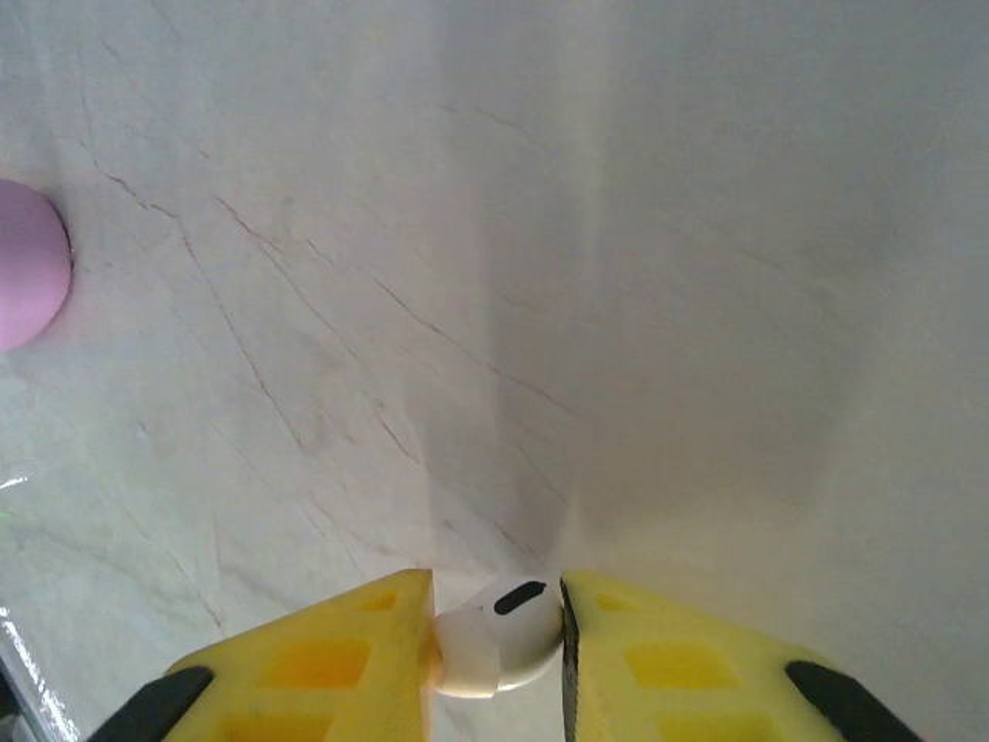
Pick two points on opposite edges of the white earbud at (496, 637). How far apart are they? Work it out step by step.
Physical span ≈ 1.7 cm
Edge pixels: (496, 580), (496, 693)
Span in pixels = 693 − 580 = 113 px
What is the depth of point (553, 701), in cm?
10.5
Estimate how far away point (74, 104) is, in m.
0.149
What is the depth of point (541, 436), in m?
0.097
